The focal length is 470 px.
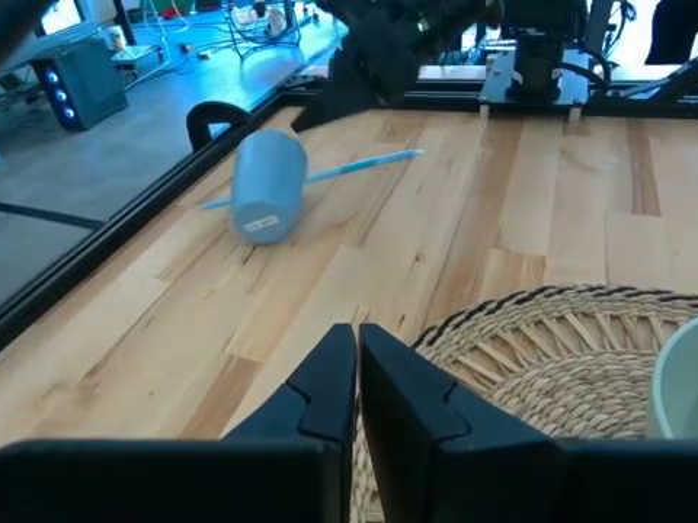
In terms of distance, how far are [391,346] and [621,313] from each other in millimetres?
328

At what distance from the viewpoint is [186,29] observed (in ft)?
15.461

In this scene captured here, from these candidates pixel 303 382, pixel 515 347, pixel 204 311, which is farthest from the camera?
pixel 204 311

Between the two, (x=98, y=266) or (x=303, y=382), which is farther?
(x=98, y=266)

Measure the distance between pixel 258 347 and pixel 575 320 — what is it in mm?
237

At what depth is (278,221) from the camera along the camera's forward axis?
44.4 centimetres

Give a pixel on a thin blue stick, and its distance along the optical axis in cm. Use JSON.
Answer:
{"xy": [358, 164], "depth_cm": 58.3}

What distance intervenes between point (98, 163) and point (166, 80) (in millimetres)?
1511

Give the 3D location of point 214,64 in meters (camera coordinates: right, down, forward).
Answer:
(-1.214, -1.771, 4.161)

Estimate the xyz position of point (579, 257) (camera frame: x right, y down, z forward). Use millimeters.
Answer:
(195, -3, 415)

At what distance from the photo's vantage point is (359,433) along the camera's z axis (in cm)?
29.6

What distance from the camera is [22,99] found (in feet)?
11.064

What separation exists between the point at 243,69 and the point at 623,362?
13.710 feet

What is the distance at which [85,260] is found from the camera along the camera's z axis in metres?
0.456

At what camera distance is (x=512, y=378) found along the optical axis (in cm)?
32.2

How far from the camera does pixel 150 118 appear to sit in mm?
3313

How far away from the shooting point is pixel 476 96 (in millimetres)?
668

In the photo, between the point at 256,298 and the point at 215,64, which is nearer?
the point at 256,298
